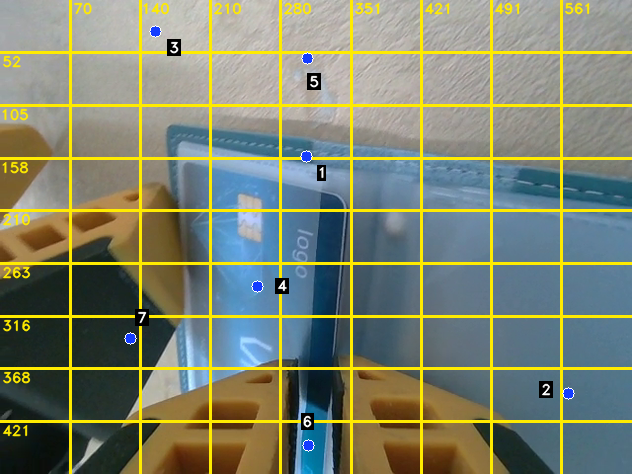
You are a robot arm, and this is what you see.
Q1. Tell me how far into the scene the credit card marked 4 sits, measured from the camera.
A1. Roughly 10.7 cm.

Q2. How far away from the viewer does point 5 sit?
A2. Maybe 8.9 cm.

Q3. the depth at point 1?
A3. 9.3 cm from the camera.

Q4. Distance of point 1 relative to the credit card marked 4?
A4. The distance is about 3.9 cm.

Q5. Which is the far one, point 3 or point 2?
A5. Point 3 is farther.

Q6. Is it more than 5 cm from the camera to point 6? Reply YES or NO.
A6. YES

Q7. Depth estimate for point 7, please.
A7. Point 7 sits about 9.9 cm away.

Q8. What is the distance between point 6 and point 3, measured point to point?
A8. Around 12.9 cm.

